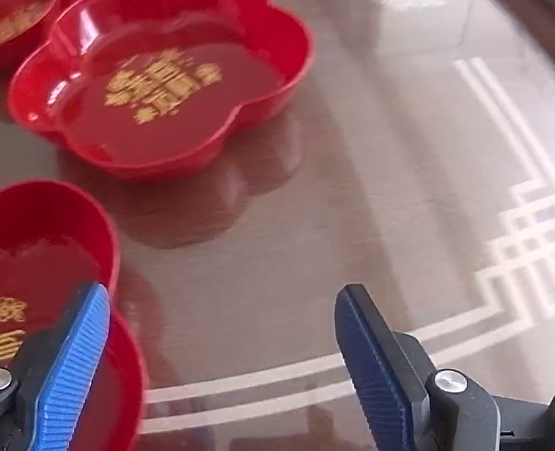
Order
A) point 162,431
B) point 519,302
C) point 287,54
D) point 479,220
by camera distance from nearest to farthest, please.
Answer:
1. point 162,431
2. point 519,302
3. point 479,220
4. point 287,54

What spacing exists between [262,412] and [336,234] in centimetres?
9.2

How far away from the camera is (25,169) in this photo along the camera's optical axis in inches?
9.69

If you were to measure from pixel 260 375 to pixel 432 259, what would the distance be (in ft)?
0.321

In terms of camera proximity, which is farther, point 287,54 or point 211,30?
point 211,30

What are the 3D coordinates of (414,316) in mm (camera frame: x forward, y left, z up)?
(201, -64, -43)

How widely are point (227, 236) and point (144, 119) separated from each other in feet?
0.304

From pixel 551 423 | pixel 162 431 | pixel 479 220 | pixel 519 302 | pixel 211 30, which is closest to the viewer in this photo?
pixel 551 423

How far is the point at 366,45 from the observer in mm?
293

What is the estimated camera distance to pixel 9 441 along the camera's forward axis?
6.1 cm

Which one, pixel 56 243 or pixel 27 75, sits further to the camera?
pixel 27 75

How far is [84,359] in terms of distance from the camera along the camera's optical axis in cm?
9.4

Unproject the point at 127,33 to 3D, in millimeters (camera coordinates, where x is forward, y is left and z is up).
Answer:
(290, 105, 137)

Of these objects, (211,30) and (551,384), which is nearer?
(551,384)

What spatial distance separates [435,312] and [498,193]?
81 millimetres

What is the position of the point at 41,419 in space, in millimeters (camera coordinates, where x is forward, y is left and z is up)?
(68, 40, -36)

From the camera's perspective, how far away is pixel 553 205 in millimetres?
226

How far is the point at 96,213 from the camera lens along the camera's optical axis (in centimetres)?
18.5

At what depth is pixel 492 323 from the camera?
0.645ft

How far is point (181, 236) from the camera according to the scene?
22.3cm

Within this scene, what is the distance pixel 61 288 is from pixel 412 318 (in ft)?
0.543

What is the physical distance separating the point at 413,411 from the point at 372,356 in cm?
2.0

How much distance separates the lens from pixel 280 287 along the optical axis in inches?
8.25
